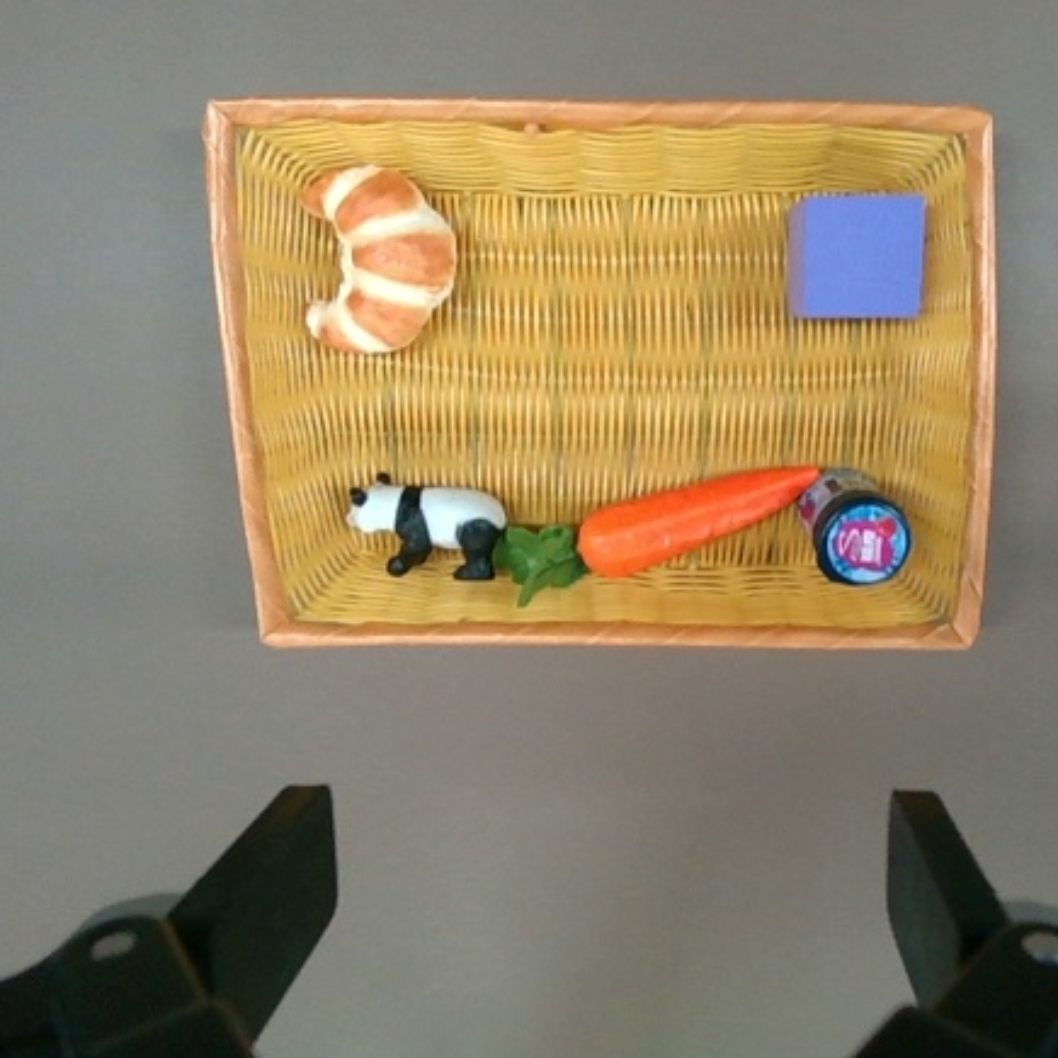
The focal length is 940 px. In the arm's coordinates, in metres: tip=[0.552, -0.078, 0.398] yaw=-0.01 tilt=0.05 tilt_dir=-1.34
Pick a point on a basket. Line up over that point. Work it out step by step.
Basket: pixel (617, 353)
Going straight down, the gripper lands at: (644, 507)
Gap right in the picture ≈ -0.014 m
Gap up in the picture ≈ 0.088 m
Picture right, in the arm's axes = (cos(yaw), sin(yaw)) = (cos(-0.01), sin(-0.01)) = (1.000, -0.010)
Picture up, in the arm's axes = (-sin(yaw), cos(yaw)) = (0.010, 1.000)
Move = gap right × picture right + gap up × picture up = -0.014 × (1.000, -0.010) + 0.088 × (0.010, 1.000) = (-0.013, 0.088) m
Goal = tip + move = (0.552, -0.078) + (-0.013, 0.088) = (0.539, 0.010) m
Distance to move = √((-0.013)² + 0.088²) = 0.089 m
Already lined up (within 0.02 m)? 0.089 ≥ 0.02, so no
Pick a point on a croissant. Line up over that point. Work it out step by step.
Croissant: pixel (396, 239)
Going straight down, the gripper lands at: (644, 507)
Gap right in the picture ≈ -0.124 m
Gap up in the picture ≈ 0.148 m
Picture right, in the arm's axes = (cos(yaw), sin(yaw)) = (cos(-0.01), sin(-0.01)) = (1.000, -0.010)
Picture up, in the arm's axes = (-sin(yaw), cos(yaw)) = (0.010, 1.000)
Move = gap right × picture right + gap up × picture up = -0.124 × (1.000, -0.010) + 0.148 × (0.010, 1.000) = (-0.123, 0.149) m
Goal = tip + move = (0.552, -0.078) + (-0.123, 0.149) = (0.429, 0.071) m
Distance to move = √((-0.123)² + 0.149²) = 0.193 m
Already lined up (within 0.02 m)? 0.193 ≥ 0.02, so no
